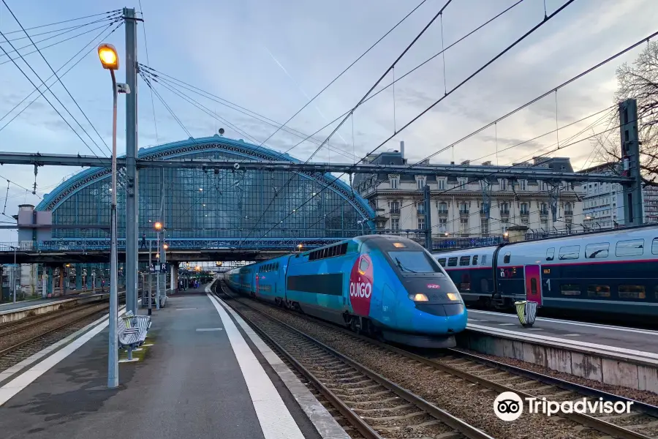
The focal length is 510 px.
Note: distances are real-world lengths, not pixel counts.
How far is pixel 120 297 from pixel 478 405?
64085mm

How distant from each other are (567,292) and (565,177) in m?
9.12

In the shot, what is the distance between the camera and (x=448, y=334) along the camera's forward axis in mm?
14312

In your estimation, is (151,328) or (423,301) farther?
(151,328)

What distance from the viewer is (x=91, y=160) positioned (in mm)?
21375

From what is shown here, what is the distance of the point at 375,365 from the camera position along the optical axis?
13617 mm

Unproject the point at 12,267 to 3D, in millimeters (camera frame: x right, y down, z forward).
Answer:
(-43578, 6584, 70312)

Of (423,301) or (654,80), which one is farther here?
(654,80)

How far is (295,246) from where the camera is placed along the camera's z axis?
219ft

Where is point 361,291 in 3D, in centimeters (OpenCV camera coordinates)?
(109, 242, 1719)

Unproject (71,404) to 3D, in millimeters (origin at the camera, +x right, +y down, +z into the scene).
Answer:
(-4654, 3347, 9234)

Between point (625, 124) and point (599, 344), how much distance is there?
573 inches

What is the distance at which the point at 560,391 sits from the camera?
10.4m

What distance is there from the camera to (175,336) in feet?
61.0

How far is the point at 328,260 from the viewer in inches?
856

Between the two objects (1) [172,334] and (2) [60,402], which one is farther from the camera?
(1) [172,334]

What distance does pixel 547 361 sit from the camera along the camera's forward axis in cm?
1306

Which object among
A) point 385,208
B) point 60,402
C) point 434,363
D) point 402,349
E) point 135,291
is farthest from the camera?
point 385,208

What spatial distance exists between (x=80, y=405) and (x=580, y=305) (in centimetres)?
1832

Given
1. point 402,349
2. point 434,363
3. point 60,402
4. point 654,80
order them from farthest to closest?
1. point 654,80
2. point 402,349
3. point 434,363
4. point 60,402

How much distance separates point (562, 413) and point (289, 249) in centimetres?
6253

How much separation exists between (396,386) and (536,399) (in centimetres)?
265

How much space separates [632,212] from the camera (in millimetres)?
27484
